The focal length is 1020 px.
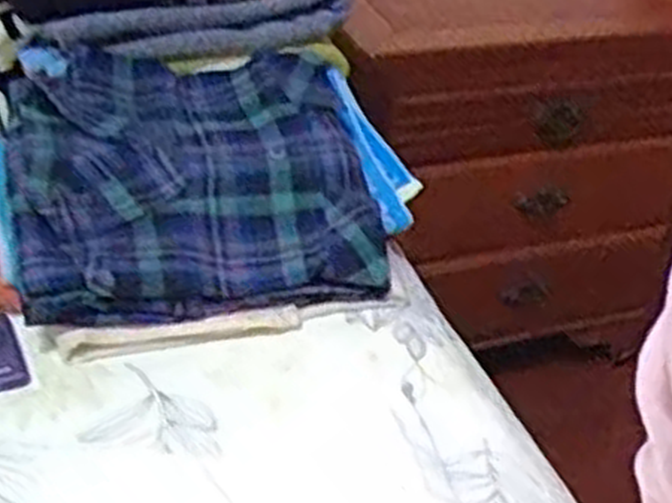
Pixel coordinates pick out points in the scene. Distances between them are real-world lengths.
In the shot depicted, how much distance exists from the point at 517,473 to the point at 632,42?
32.77 inches

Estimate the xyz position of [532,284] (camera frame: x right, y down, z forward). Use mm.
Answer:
(296, 49, 1523)

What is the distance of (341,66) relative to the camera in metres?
1.005

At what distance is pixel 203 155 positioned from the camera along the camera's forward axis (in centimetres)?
83.4

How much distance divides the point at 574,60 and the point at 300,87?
19.66 inches

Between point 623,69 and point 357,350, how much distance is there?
0.760 metres

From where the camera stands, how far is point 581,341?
1645mm

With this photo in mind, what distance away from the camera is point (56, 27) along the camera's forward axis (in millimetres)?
912

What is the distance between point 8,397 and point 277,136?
0.303 m

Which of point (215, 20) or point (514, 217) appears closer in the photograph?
point (215, 20)

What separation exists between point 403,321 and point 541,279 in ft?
2.591

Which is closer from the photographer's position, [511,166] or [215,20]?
[215,20]

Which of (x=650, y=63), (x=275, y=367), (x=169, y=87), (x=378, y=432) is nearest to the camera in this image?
(x=378, y=432)

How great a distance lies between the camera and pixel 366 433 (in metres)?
0.651

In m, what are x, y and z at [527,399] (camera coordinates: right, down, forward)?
(0.309, 0.238, 1.619)

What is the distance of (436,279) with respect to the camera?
4.567ft

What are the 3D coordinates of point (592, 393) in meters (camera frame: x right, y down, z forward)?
(0.426, 0.236, 1.665)

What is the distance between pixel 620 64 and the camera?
1325mm

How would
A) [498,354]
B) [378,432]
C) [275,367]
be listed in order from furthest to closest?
1. [498,354]
2. [275,367]
3. [378,432]

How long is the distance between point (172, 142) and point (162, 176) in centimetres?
4.7

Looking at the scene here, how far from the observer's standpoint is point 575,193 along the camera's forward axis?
1490 millimetres

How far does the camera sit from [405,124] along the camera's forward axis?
1.245m

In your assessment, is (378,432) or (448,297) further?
(448,297)
